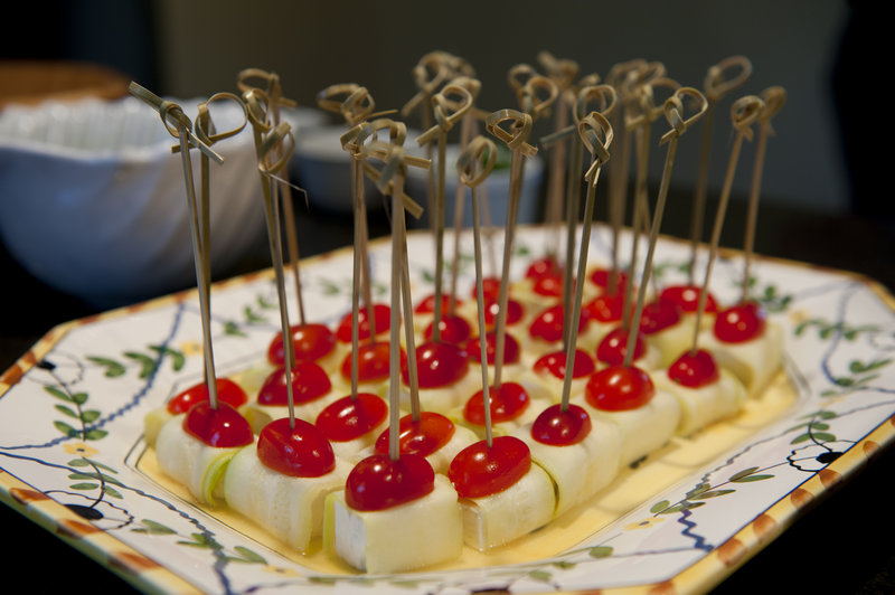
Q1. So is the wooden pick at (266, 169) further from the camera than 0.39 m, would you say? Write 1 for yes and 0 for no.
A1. 0

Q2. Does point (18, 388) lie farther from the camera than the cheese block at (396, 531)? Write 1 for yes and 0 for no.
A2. 1

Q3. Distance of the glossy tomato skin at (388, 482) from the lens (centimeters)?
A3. ~26.4 cm

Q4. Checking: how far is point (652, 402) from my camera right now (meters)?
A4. ~0.327 m

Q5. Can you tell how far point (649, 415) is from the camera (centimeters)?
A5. ~32.2 cm

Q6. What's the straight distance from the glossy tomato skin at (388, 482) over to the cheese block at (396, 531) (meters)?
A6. ~0.011 m

